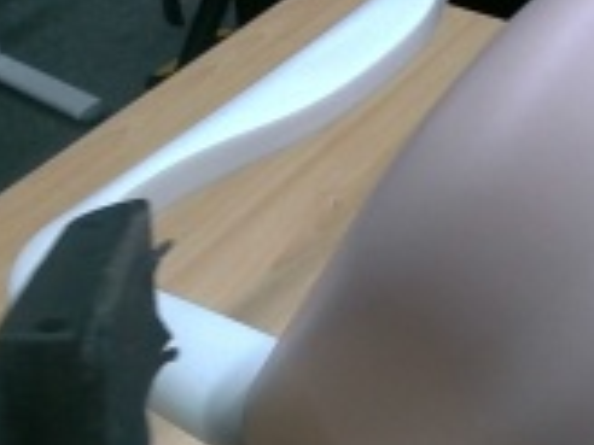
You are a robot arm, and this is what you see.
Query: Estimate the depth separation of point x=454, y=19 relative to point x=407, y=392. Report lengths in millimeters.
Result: 532
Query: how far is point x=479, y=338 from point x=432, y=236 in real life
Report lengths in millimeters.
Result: 11
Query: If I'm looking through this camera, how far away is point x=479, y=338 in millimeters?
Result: 74
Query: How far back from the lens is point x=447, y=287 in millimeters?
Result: 74
